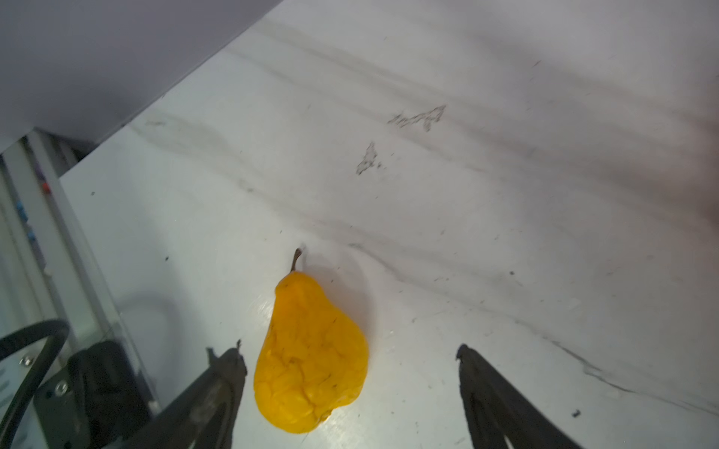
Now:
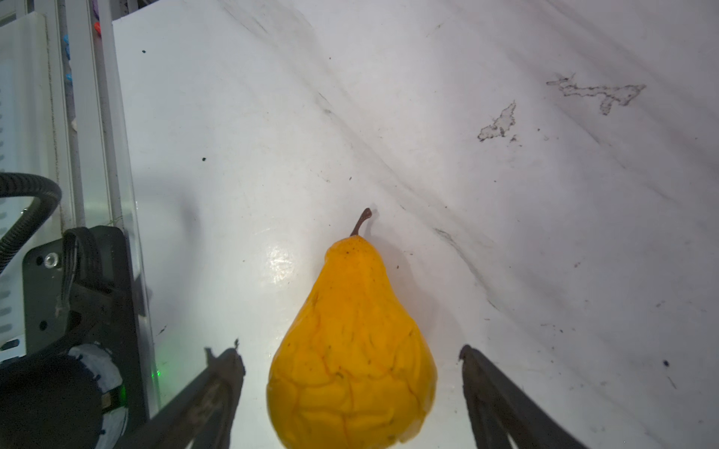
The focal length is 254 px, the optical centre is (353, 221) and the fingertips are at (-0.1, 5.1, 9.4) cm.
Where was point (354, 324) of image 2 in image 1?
[296, 329]
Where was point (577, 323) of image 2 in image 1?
[455, 269]
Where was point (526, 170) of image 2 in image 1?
[393, 183]
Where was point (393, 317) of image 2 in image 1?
[322, 314]
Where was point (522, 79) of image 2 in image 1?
[372, 125]
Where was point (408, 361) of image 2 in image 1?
[333, 336]
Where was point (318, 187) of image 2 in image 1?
[260, 246]
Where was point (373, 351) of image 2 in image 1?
[310, 339]
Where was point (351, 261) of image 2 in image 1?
[289, 290]
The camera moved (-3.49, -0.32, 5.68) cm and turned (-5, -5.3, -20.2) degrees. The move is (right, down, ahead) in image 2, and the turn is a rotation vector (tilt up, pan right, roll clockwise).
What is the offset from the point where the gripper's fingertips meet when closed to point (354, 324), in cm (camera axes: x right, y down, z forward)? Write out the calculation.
Same point in image 1: (296, 329)
Lens distortion: small
With the camera's turn undone = (296, 329) rotated by (5, 5.3, 20.2) degrees = (293, 281)
Disparity in x = 293 - 354 = -61 px
Pixels from centre = 293 - 353 = -60 px
Depth = (focal length * move right - pixels from centre * move ahead) / disparity = (254 * (-3.49) - (-60) * 5.68) / (-61) = (-886.46 - (-340.8)) / (-61) = -545.66 / (-61) = 8.9 cm
Right of the camera ≈ 0.0 cm
Down from the camera ≈ 3.4 cm
Offset = (right, down, depth) - fingertips = (0.0, 3.4, 8.9) - (-0.1, 5.1, 9.4) = (0.1, -1.7, -0.5) cm
Between the fingers? maybe
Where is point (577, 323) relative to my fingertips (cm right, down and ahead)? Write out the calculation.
Same point in image 1: (455, 269)
Lens distortion: small
With the camera's turn undone = (455, 269) rotated by (5, 5.3, 20.2) degrees = (461, 285)
Disparity in x = 461 - 577 = -116 px
Pixels from centre = 461 - 353 = 108 px
Depth = (focal length * move right - pixels from centre * move ahead) / disparity = (254 * (-3.49) - 108 * 5.68) / (-116) = (-886.46 - 613.44) / (-116) = -1499.9 / (-116) = 12.9 cm
Right of the camera ≈ 11.4 cm
Down from the camera ≈ 4.9 cm
Offset = (right, down, depth) - fingertips = (11.4, 4.9, 12.9) - (-0.1, 5.1, 9.4) = (11.5, -0.2, 3.5) cm
Between the fingers? no
